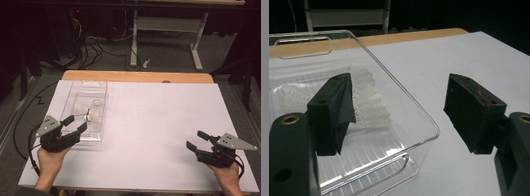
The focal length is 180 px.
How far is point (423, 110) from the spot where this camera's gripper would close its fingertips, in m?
0.085

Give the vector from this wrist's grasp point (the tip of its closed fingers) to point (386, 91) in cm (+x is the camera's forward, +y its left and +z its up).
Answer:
(13.8, 1.7, 0.4)

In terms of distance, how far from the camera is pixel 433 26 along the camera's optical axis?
1394 millimetres

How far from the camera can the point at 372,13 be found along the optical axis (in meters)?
1.692

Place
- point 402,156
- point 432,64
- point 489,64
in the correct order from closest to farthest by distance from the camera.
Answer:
point 402,156 < point 432,64 < point 489,64

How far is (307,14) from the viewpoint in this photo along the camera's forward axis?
4.541ft

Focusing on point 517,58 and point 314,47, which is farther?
point 517,58

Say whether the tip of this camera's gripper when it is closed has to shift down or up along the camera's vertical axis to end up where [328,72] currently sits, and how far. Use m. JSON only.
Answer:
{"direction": "up", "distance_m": 0.044}

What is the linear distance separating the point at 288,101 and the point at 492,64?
1.564 ft

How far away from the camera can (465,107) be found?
0.092 meters

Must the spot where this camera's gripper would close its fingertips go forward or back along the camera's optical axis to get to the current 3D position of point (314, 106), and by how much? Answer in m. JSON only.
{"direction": "back", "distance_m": 0.036}

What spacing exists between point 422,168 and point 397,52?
1.000 feet

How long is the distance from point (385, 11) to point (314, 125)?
184.9 centimetres

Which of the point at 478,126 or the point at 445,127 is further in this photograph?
the point at 445,127

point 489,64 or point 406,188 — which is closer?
point 406,188

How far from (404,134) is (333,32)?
210mm

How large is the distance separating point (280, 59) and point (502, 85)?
0.460 m

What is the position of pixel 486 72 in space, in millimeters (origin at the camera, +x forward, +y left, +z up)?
(444, -213, 63)

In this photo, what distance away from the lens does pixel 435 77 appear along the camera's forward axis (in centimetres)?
38.9

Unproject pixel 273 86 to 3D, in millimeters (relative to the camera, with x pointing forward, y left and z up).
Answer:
(284, 211, 20)

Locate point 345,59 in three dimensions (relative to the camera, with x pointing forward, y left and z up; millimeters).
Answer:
(353, 110, 78)

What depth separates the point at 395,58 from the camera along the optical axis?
42.4 centimetres

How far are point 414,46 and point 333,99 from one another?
1.451 ft

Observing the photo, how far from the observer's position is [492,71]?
1.490 ft

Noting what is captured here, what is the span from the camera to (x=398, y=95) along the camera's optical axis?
0.729 feet

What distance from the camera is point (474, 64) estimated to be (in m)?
0.464

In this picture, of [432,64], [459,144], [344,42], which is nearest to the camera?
[459,144]
